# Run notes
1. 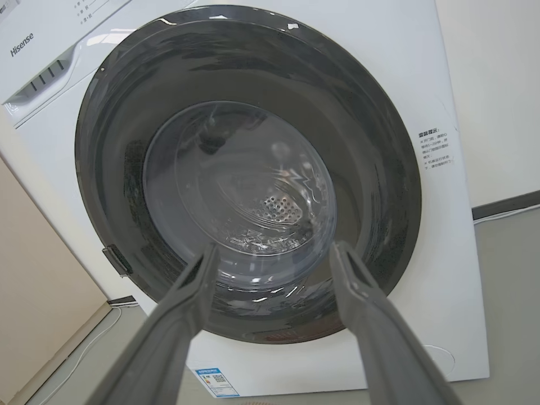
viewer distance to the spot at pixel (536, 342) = 49.9 centimeters
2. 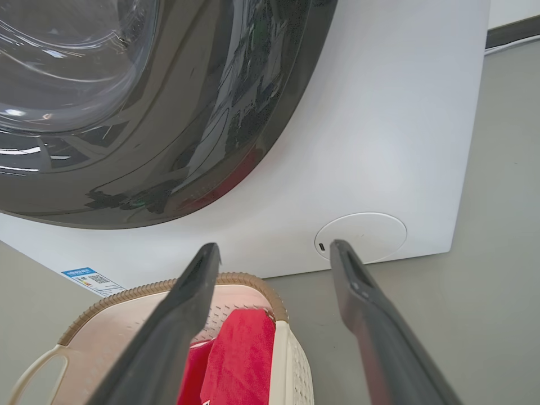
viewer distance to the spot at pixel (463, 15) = 17.3 centimeters
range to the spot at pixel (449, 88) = 20.6 centimeters
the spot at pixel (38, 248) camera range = 36.7 centimeters
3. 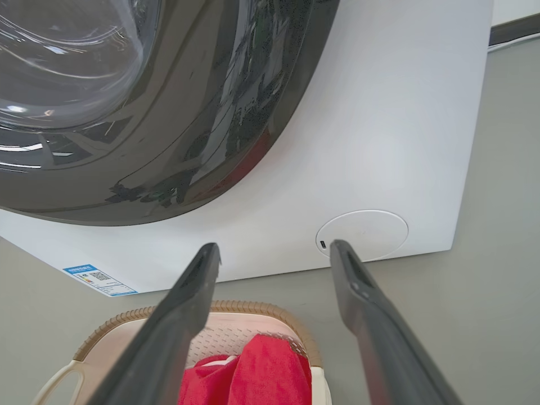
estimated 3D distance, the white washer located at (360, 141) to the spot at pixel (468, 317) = 28.4 centimeters
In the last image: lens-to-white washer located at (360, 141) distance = 24.4 centimeters
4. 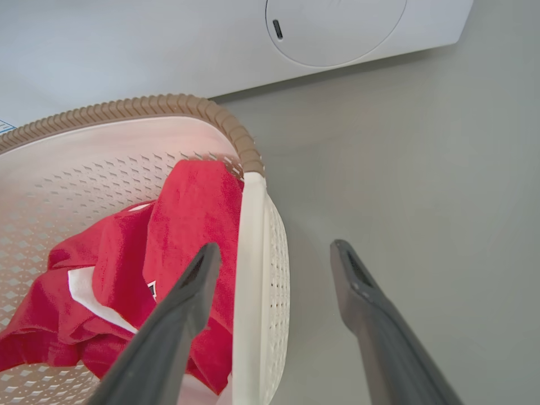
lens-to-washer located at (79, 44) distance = 25.1 centimeters
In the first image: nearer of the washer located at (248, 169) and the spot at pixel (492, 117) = the washer located at (248, 169)
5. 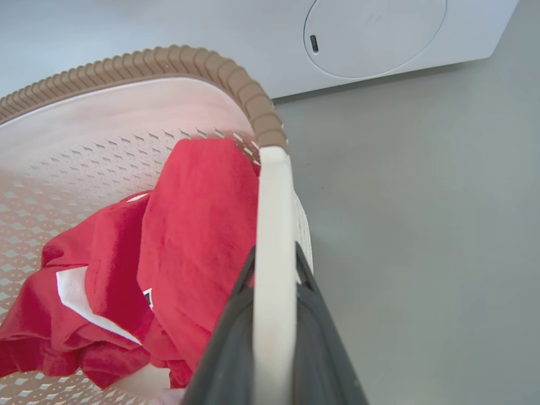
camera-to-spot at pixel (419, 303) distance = 21.0 centimeters
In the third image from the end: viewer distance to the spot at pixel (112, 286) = 45.4 centimeters
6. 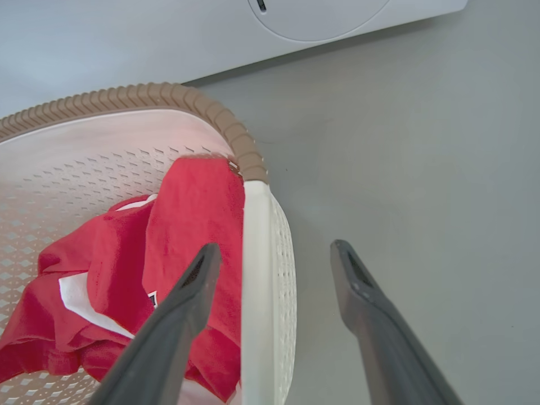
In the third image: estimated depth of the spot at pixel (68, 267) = 41.0 centimeters
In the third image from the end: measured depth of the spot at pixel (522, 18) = 29.8 centimeters
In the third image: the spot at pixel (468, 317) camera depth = 33.8 centimeters
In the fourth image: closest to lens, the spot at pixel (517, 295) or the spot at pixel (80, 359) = the spot at pixel (517, 295)
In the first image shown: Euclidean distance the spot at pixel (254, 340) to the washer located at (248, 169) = 30.2 centimeters
